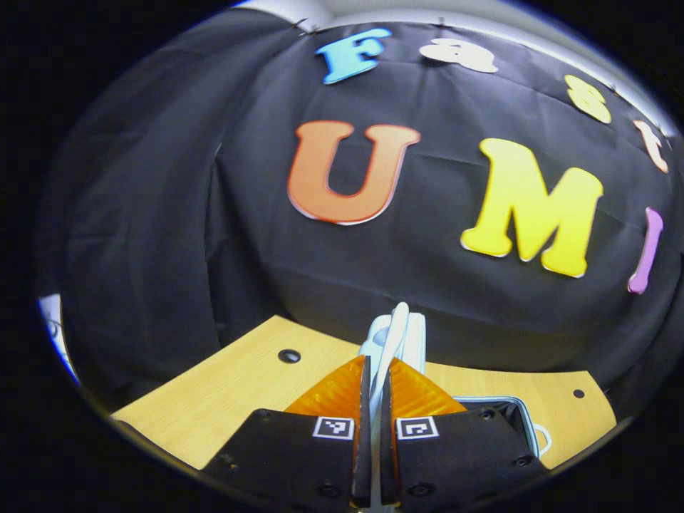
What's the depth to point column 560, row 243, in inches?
That's 12.7 inches.

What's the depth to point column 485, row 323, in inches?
That's 16.5 inches.

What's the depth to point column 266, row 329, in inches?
That's 22.0 inches.

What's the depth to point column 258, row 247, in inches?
That's 23.6 inches.

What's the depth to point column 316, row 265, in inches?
That's 21.8 inches.

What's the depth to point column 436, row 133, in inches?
That's 16.2 inches.

